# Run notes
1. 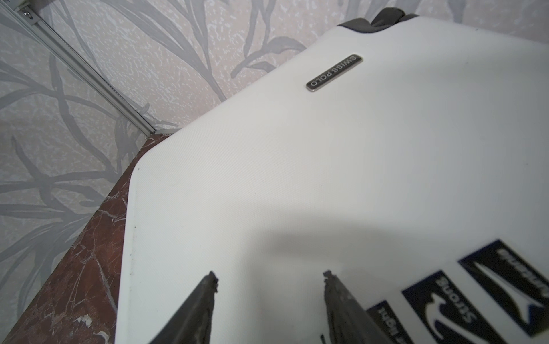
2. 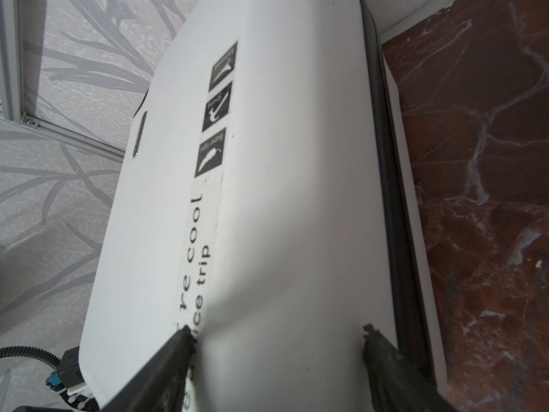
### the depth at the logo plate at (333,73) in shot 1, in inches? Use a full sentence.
The estimated depth of the logo plate at (333,73) in shot 1 from the camera is 7.2 inches.

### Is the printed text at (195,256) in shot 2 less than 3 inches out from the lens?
No.

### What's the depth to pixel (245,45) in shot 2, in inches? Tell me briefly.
Pixel (245,45) in shot 2 sits 4.8 inches from the camera.

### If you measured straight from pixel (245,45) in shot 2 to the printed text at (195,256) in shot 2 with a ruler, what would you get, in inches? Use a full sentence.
In the real scene, pixel (245,45) in shot 2 and the printed text at (195,256) in shot 2 are separated by 4.1 inches, point to point.

